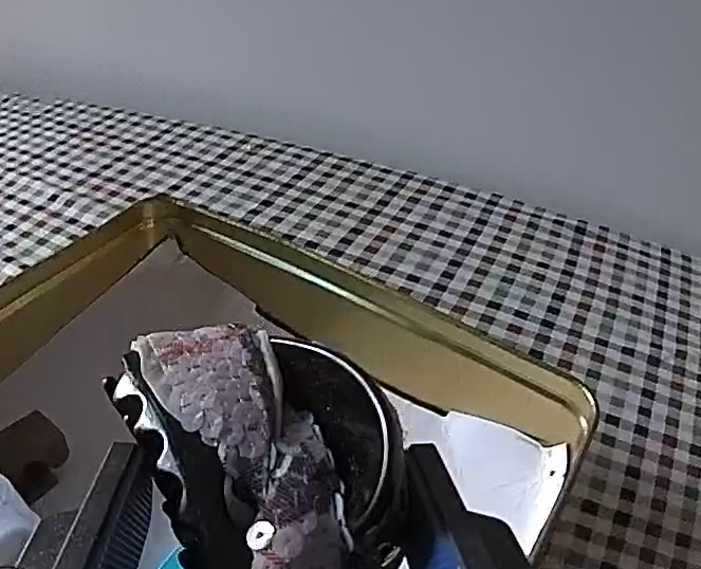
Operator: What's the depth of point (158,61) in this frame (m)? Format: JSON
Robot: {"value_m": 0.448}
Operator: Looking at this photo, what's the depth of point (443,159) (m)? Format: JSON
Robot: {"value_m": 0.407}
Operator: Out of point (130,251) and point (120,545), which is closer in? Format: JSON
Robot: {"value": "point (120,545)"}
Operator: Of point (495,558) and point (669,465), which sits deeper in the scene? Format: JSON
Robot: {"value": "point (669,465)"}
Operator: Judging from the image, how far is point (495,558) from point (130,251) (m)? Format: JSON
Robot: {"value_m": 0.201}
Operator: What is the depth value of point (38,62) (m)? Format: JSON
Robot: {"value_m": 0.490}
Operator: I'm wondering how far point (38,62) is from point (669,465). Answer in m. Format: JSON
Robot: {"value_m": 0.540}
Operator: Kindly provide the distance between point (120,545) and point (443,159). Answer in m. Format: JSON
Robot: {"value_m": 0.350}
